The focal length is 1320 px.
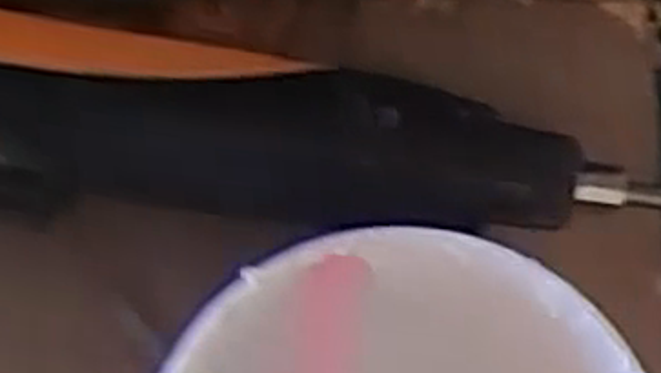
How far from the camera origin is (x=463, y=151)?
0.317 m

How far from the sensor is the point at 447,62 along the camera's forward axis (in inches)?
14.19

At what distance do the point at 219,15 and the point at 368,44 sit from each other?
0.041 meters

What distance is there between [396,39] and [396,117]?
0.048 m

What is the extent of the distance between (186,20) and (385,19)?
0.053m

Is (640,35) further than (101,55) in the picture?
Yes

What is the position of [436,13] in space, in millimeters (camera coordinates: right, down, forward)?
(29, -47, 360)

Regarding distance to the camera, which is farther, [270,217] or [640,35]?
[640,35]

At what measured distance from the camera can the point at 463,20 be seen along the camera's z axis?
362 millimetres

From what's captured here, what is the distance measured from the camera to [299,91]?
0.320 metres

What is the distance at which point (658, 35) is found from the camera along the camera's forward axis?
366 millimetres

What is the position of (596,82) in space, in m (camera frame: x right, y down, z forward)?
(0.073, -0.029, 0.364)

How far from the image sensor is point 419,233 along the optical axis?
24.0 cm

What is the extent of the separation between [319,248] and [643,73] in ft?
0.528

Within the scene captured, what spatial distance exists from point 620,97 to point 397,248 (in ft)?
0.479

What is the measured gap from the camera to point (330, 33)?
35.6 cm

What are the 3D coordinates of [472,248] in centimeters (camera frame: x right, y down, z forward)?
(2.6, 1.1, 24.0)

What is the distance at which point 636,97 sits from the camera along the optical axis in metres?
0.363

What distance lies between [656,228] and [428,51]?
0.078 meters

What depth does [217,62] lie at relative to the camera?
32.4 centimetres

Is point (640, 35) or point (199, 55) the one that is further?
point (640, 35)
